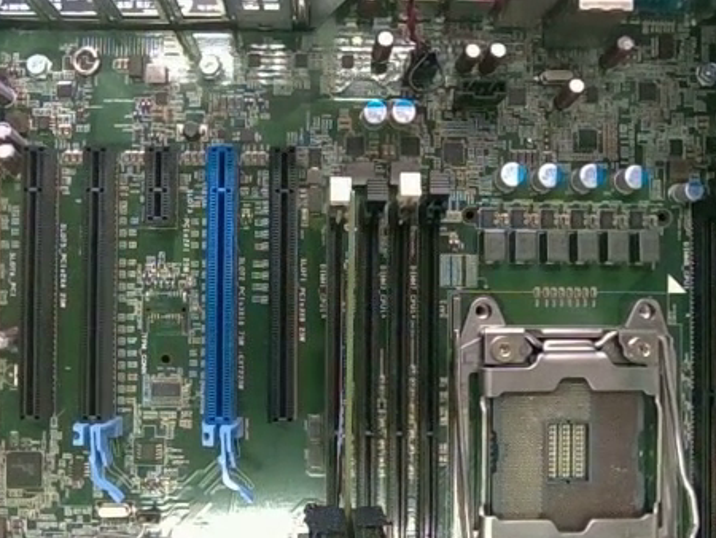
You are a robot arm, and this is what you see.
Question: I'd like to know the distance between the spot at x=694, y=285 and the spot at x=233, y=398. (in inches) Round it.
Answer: Approx. 6 inches

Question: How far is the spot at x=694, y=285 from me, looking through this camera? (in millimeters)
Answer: Approx. 221 millimeters

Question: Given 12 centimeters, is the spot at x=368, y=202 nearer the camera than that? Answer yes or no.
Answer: No

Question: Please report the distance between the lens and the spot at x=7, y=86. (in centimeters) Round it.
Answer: Approx. 20 centimeters

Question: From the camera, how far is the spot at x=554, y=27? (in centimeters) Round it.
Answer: Approx. 21 centimeters

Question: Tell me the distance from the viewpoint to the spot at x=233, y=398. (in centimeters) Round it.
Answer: Approx. 20 centimeters

